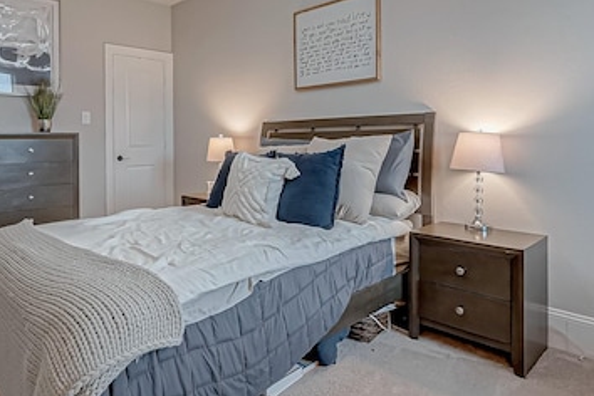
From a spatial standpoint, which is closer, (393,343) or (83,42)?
(393,343)

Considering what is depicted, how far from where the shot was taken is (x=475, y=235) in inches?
99.0

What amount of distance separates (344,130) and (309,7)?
107cm

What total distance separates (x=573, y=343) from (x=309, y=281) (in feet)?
4.87

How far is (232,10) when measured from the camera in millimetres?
4123

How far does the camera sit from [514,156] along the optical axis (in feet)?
8.54

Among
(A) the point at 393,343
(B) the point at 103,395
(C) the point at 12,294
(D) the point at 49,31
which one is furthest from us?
(D) the point at 49,31

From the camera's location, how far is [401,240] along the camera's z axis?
2.79m

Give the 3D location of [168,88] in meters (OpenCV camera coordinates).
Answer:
(-1.48, -1.27, 4.88)

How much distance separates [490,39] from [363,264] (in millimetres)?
1508

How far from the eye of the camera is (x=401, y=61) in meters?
3.01

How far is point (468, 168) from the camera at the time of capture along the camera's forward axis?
97.7 inches

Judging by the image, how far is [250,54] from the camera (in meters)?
4.00

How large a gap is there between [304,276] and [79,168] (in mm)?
3122

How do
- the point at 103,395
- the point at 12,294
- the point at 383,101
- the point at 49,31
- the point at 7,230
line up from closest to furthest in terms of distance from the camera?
the point at 103,395, the point at 12,294, the point at 7,230, the point at 383,101, the point at 49,31

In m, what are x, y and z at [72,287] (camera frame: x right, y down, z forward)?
(-0.73, 0.29, 1.44)

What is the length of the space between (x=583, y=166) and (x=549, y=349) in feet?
3.22

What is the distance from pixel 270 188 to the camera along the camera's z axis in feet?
8.10

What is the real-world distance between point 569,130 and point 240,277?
1880 millimetres

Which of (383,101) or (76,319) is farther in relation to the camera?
(383,101)

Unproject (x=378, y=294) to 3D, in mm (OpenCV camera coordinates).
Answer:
(422, 497, 2513)

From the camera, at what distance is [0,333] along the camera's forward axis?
5.56ft

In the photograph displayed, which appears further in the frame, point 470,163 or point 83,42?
point 83,42
